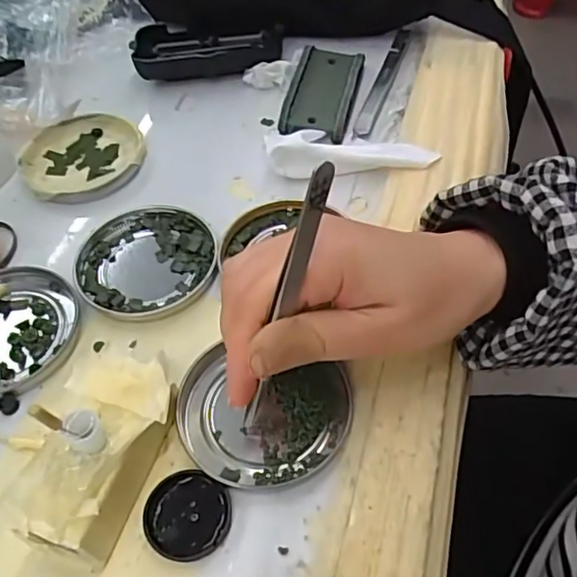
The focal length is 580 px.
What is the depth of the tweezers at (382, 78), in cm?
42.7
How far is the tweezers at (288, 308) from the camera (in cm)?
23.6
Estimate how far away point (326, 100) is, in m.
0.40
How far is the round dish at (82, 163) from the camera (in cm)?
39.1
